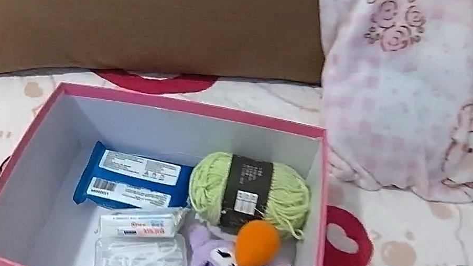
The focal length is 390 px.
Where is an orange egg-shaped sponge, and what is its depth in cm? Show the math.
Location: (256, 243)
Endpoints: (235, 243), (279, 248)
Size in the image = sqrt((279 - 235)**2 + (248 - 243)**2) = 44 px
Real size ~ 4.2 cm
Depth = focal length * real size / size in the image = 390 * 4.2 / 44 = 37.2 cm
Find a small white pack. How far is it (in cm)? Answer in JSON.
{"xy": [140, 224], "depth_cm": 36.3}
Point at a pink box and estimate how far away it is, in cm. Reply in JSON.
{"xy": [30, 182], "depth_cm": 36.0}
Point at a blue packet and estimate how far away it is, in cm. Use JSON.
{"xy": [130, 179], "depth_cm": 42.2}
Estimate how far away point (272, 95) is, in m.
0.528
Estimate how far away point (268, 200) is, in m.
0.372
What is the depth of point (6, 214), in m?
0.322
